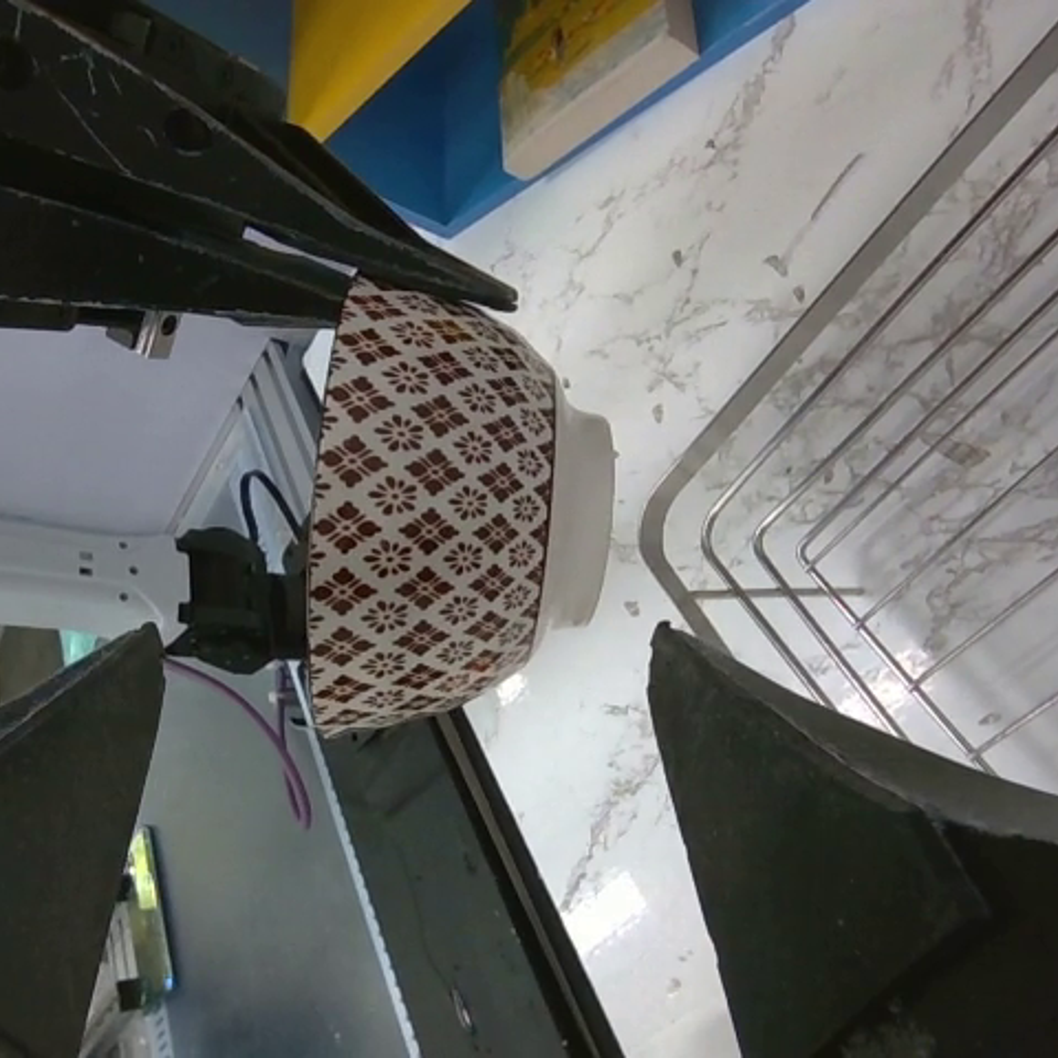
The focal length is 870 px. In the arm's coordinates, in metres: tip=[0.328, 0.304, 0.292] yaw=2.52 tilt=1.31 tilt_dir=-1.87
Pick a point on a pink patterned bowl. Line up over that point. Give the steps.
Pink patterned bowl: at (466, 483)
Spot straight below the gripper: (980, 721)
Offset right in the picture: about 0.000 m
Offset up in the picture: about 0.034 m
Picture right, in the arm's axes = (cos(yaw), sin(yaw)) = (cos(2.52), sin(2.52)) = (-0.813, 0.582)
Picture up, in the arm's axes = (-sin(yaw), cos(yaw)) = (-0.582, -0.813)
Move = offset right * picture right + offset up * picture up = 0.000 * (-0.813, 0.582) + 0.034 * (-0.582, -0.813) = (-0.020, -0.028) m
New position = tip + move = (0.328, 0.304) + (-0.020, -0.028) = (0.308, 0.276) m
Distance to move = sqrt((-0.020)^2 + (-0.028)^2) = 0.034 m
Lined up already (within 0.02 m)? 0.034 >= 0.02, so no
